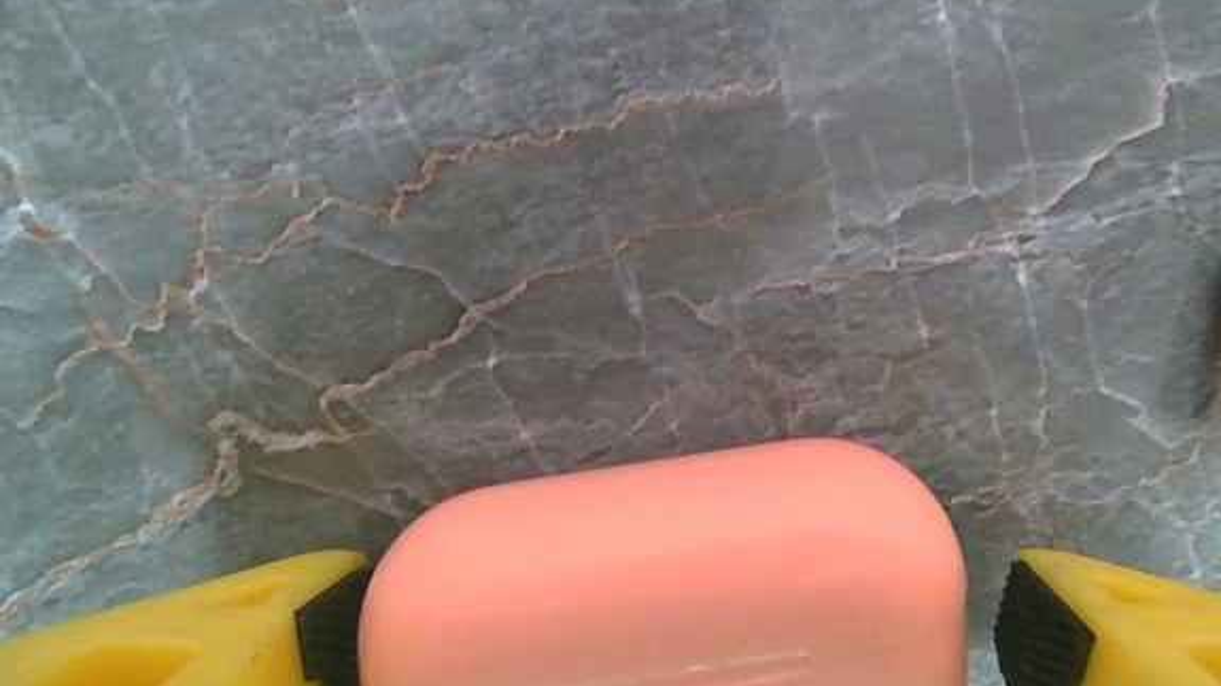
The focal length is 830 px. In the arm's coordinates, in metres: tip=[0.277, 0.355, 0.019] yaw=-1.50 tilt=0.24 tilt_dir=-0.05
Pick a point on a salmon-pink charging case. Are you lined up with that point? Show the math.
Salmon-pink charging case: at (663, 621)
Going straight down, the gripper lands at: (691, 587)
Gap right in the image ~ -0.003 m
Gap up in the image ~ 0.008 m, ignoring height (the point only appears below the landing spot because of the viewpoint)
Image right, in the arm's axes = (cos(yaw), sin(yaw)) = (cos(-1.50), sin(-1.50)) = (0.071, -0.997)
Image up, in the arm's axes = (-sin(yaw), cos(yaw)) = (0.997, 0.071)
Move = gap right * image right + gap up * image up = -0.003 * (0.071, -0.997) + 0.008 * (0.997, 0.071) = (0.008, 0.004) m
Target = tip + move = (0.277, 0.355) + (0.008, 0.004) = (0.285, 0.359) m
Length of the move = sqrt(0.008**2 + 0.004**2) = 0.009 m
Lined up (within 0.02 m)? 0.009 < 0.02, so yes
